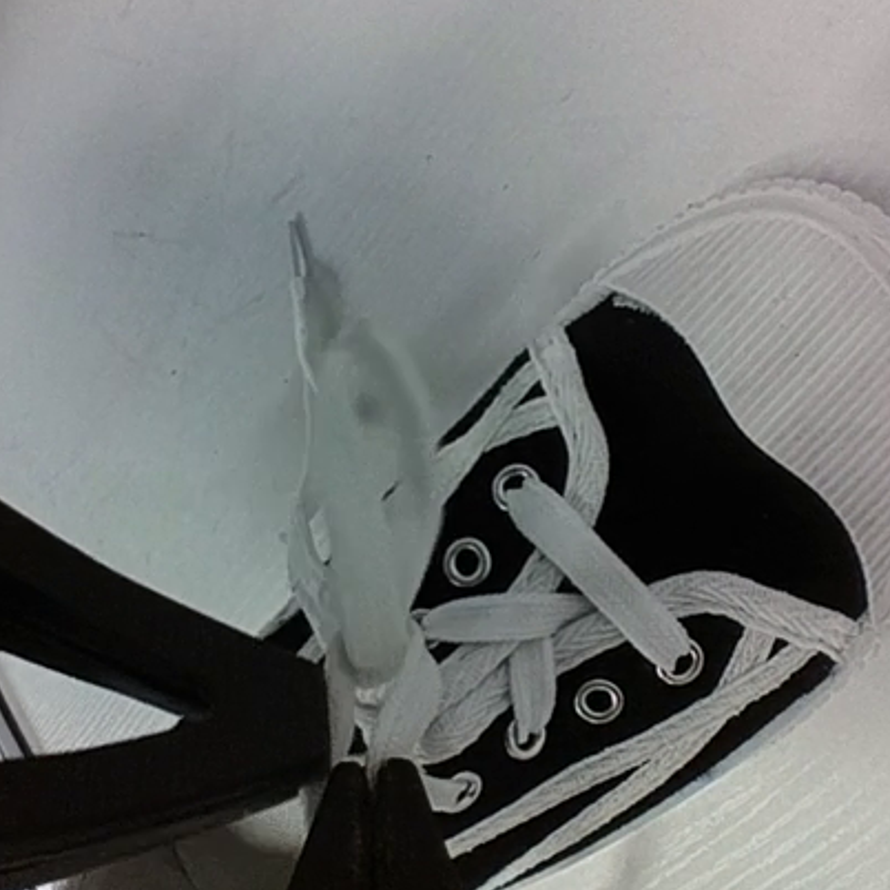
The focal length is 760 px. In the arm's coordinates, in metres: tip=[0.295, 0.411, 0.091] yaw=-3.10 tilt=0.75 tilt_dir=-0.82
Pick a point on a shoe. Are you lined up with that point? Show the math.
Shoe: pixel (696, 499)
Spot straight below the gripper: (494, 714)
Offset right in the picture ≈ 0.032 m
Offset up in the picture ≈ 0.036 m
Picture right, in the arm's axes = (cos(yaw), sin(yaw)) = (cos(-3.10), sin(-3.10)) = (-0.999, -0.042)
Picture up, in the arm's axes = (-sin(yaw), cos(yaw)) = (0.042, -0.999)
Move = offset right · picture right + offset up · picture up = 0.032 · (-0.999, -0.042) + 0.036 · (0.042, -0.999) = (-0.030, -0.037) m
New position = tip + move = (0.295, 0.411) + (-0.030, -0.037) = (0.265, 0.374) m
Length of the move = √((-0.030)² + (-0.037)²) = 0.048 m
Lined up (within 0.02 m)? 0.048 ≥ 0.02, so no
